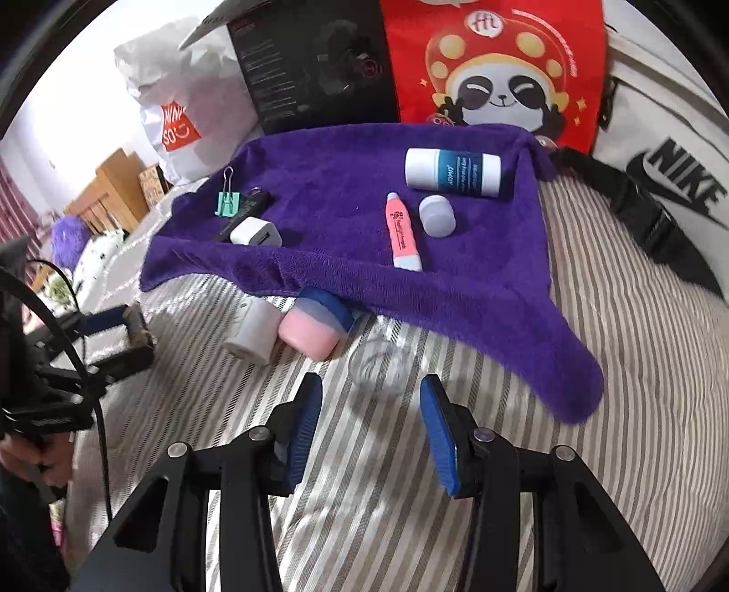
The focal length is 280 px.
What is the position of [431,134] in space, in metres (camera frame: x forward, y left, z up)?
(0.234, -0.061, 0.174)

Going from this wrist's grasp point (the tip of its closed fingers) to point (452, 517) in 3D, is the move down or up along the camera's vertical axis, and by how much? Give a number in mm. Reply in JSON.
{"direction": "down", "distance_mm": 55}

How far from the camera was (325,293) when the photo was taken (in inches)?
5.94

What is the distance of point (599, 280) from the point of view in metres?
0.15

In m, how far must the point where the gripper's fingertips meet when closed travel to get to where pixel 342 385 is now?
0.02

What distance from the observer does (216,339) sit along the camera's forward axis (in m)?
0.17

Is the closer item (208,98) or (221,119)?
(208,98)

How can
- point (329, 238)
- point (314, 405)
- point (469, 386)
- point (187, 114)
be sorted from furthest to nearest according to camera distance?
point (187, 114)
point (329, 238)
point (469, 386)
point (314, 405)

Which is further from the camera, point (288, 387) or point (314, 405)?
point (288, 387)

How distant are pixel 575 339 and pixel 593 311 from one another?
0.200 ft

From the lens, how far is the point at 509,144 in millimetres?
201

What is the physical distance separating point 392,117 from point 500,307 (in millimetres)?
286

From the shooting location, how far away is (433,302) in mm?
128

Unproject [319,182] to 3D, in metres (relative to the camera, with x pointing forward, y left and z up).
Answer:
(0.256, 0.051, 0.127)

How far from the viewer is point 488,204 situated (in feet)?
0.64

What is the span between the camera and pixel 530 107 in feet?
0.64

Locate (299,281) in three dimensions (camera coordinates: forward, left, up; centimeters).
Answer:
(15.6, 4.0, 1.6)

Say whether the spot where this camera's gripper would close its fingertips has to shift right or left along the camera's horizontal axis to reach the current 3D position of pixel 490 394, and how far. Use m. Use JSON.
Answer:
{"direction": "right", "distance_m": 0.058}

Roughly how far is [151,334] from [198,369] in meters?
0.08

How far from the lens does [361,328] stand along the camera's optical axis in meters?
0.16

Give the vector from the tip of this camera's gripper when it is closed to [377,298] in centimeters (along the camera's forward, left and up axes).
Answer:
(1.2, -0.3, 4.2)

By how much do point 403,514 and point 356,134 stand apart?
1.079ft

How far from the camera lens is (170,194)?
1.266 feet

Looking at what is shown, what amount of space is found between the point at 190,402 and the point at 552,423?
8.33 inches

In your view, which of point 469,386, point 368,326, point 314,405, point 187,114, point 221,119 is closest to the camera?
point 314,405

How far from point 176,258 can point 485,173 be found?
269 millimetres

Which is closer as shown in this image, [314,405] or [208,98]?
[314,405]
